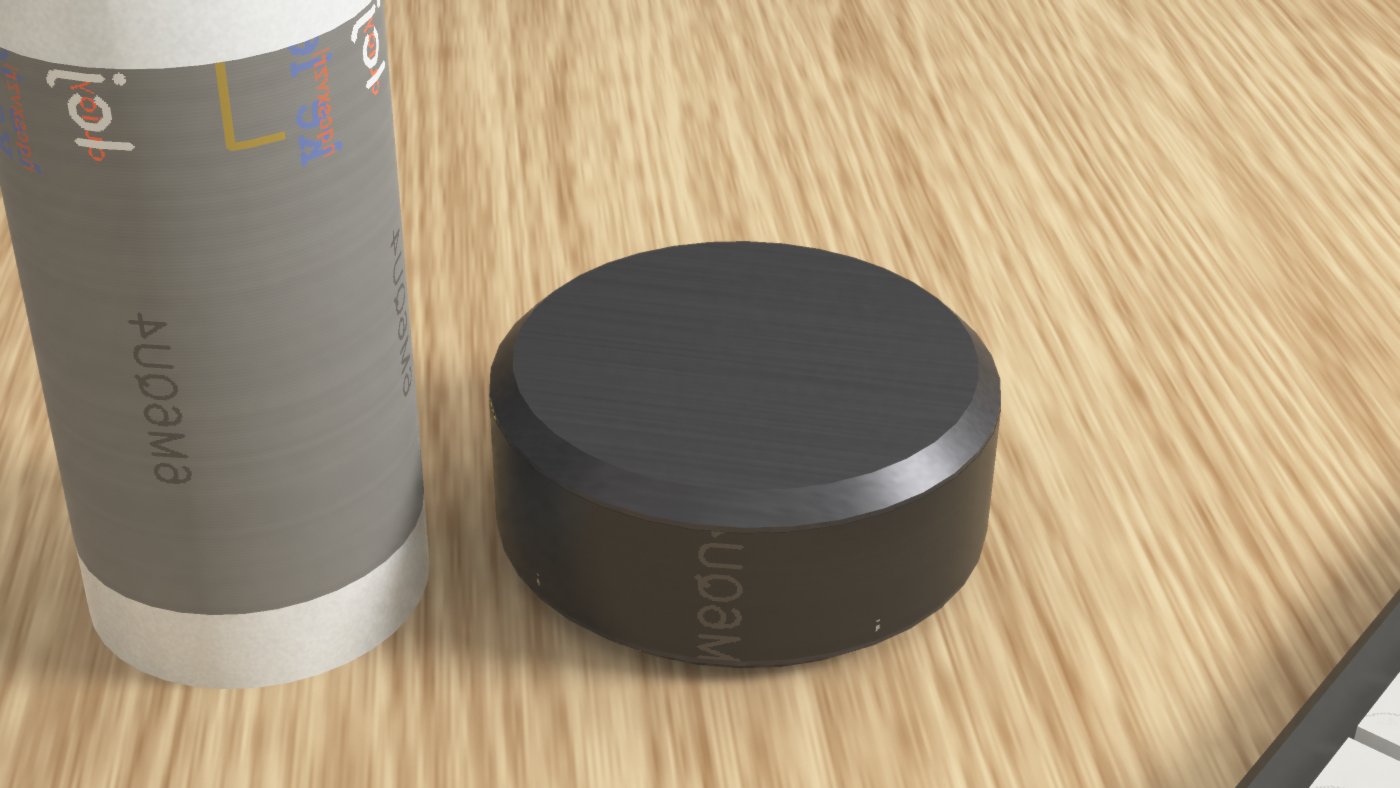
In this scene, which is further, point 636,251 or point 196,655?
point 636,251

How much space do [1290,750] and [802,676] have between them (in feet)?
0.246

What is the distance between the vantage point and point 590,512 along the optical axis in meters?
0.298

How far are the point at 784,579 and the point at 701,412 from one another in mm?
31

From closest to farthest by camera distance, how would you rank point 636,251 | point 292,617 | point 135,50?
point 135,50, point 292,617, point 636,251

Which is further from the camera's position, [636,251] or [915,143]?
[915,143]

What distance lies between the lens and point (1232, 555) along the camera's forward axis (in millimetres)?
336

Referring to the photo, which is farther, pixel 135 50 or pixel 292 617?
pixel 292 617

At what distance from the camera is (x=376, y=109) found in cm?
27.5

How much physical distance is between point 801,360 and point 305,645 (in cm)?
9.2

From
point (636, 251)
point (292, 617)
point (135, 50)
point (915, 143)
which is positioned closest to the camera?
point (135, 50)

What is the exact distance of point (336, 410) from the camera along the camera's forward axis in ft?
0.940

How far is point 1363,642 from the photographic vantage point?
29.7 centimetres

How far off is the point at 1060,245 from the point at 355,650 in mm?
192

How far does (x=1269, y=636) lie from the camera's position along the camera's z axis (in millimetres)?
318

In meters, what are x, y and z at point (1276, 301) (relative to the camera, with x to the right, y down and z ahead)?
(0.121, -0.019, 0.409)

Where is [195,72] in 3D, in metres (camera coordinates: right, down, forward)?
(-0.064, -0.041, 0.250)

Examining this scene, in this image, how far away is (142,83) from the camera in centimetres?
24.9

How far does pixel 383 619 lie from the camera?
1.028 feet

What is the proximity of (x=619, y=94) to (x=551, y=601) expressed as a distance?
20.7 cm

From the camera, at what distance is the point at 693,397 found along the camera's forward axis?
1.024 ft

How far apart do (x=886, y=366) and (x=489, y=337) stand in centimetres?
10.4

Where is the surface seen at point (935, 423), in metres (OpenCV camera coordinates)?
(0.037, 0.005, 0.307)
